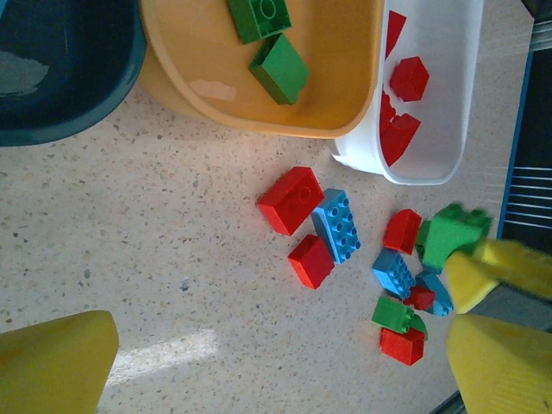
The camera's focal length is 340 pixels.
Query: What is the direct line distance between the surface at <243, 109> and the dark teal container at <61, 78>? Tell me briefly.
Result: Approximately 11.1 centimetres.
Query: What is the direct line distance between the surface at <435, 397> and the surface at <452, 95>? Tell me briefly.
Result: Approximately 50.2 centimetres.
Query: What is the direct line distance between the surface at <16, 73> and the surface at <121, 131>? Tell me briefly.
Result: Approximately 5.3 centimetres.
